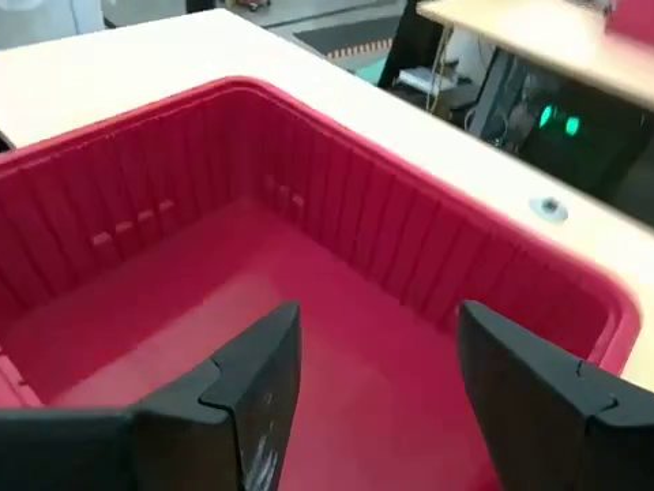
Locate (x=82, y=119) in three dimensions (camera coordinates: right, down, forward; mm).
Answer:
(-461, -238, 837)

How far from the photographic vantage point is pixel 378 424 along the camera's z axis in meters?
0.494

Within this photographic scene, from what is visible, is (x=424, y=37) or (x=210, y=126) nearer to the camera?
(x=210, y=126)

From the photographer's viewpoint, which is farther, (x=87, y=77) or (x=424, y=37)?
(x=424, y=37)

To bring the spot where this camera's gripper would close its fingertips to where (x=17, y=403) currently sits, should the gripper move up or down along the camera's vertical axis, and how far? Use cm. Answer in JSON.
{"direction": "down", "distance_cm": 8.2}

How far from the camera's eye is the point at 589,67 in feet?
5.027

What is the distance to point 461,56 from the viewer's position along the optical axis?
2579 millimetres

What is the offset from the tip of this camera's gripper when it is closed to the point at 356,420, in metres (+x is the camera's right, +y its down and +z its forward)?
(0.020, 0.179, 0.386)

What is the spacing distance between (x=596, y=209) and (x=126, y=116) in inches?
32.02

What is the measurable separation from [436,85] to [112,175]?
2220mm

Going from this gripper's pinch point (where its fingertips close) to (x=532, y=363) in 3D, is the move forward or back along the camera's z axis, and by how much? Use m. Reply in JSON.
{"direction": "back", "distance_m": 0.037}

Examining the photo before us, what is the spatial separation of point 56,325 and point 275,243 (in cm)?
29.9

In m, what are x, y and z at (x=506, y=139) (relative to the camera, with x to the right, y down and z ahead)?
(0.946, -0.556, 2.289)

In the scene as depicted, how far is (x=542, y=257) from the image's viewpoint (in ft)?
1.404

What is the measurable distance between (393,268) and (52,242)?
412mm

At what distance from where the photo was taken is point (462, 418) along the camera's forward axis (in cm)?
50.9

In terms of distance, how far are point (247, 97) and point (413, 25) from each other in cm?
199.2

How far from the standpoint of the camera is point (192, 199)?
2.117ft

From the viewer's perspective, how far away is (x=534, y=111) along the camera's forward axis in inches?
84.93

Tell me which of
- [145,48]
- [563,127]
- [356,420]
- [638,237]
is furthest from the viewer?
[563,127]

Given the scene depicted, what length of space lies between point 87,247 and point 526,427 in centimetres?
58.1

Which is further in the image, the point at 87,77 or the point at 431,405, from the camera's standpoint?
the point at 87,77

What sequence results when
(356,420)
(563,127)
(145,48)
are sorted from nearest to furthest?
1. (356,420)
2. (145,48)
3. (563,127)

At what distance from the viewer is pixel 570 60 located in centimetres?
154.8

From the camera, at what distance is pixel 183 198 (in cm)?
63.0

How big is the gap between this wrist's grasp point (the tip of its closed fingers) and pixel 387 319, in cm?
49.7

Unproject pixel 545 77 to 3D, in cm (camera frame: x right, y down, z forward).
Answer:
(104.8, -80.6, 206.8)
